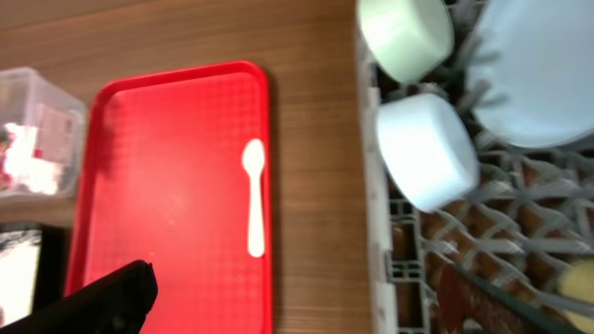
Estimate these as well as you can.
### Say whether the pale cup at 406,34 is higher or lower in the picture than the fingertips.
Higher.

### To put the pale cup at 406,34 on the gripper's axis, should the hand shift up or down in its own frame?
Up.

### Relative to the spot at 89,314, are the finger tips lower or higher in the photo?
Higher.

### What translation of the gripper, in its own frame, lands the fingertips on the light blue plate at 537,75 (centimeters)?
Right 23.3 cm / up 3.2 cm / forward 22.7 cm.

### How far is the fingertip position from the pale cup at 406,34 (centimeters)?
~27.7 cm.

